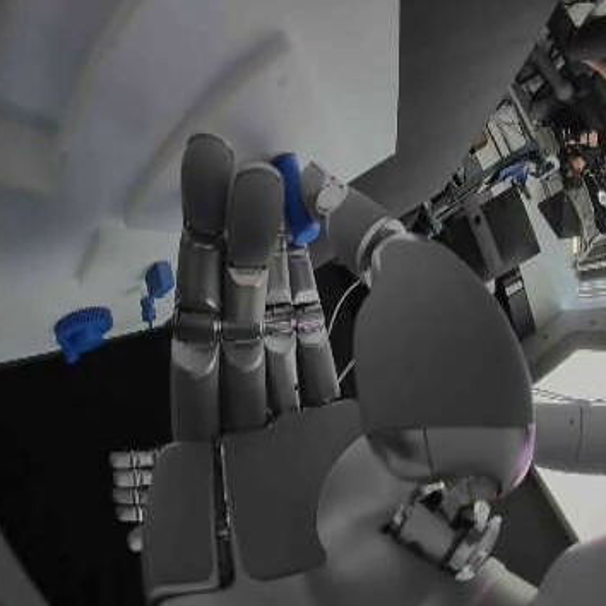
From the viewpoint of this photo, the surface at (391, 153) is 18.5 cm away.
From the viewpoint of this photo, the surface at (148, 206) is 10.5 cm away.
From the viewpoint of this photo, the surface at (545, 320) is 201.1 cm away.
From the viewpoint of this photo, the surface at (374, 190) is 27.1 cm away.
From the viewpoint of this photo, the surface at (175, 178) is 10.1 cm away.
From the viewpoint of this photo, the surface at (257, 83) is 7.5 cm away.
